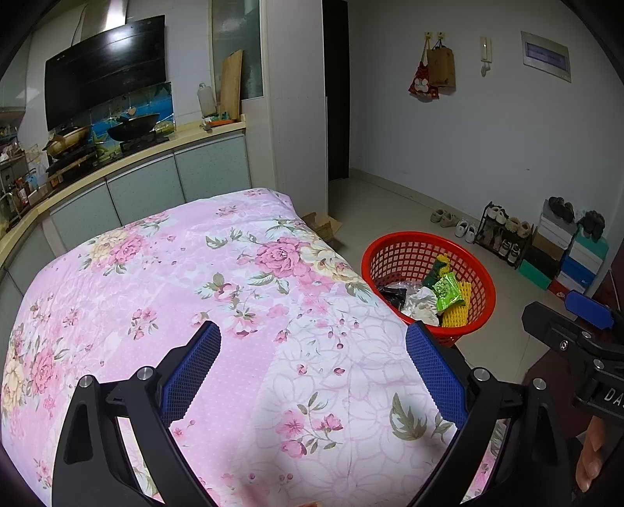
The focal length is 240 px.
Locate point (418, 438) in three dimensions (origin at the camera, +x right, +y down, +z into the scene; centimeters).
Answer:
(8.4, 14.0, 13.6)

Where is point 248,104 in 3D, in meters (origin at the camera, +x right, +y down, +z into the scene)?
(-0.302, -0.746, 0.957)

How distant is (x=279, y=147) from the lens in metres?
0.98

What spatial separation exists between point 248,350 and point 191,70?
5.795 feet

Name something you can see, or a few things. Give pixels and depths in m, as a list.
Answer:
- pink floral cloth (176,281): 0.285 m
- basket (390,259): 0.394 m
- kitchen counter (133,158): 0.805 m

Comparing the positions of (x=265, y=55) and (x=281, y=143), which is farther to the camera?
(x=281, y=143)

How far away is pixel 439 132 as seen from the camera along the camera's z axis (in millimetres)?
1528

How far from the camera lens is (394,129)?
1.85m

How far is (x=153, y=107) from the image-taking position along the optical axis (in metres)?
1.07

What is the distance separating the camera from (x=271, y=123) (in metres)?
0.90

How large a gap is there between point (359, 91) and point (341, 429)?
2.52m

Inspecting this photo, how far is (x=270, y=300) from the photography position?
0.849 ft

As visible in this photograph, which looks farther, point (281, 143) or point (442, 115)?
point (442, 115)

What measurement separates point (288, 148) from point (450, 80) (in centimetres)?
136.4

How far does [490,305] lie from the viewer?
0.25 m

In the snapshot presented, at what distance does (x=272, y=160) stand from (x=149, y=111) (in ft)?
3.33

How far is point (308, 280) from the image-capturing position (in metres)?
0.28

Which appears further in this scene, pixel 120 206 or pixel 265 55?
pixel 120 206
